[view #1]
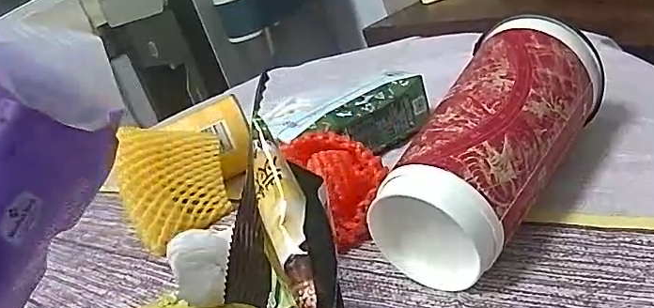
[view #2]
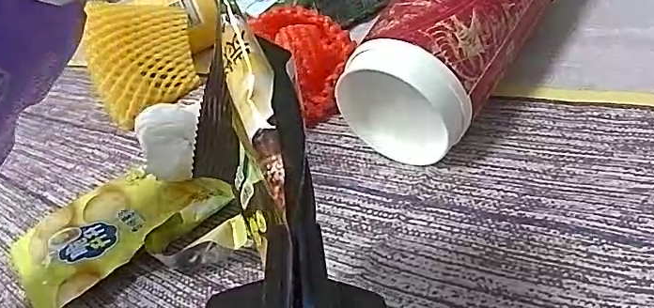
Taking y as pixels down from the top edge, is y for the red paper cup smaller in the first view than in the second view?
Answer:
no
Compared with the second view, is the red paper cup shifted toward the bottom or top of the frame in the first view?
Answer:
bottom
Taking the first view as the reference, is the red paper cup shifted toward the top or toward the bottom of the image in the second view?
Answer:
toward the top
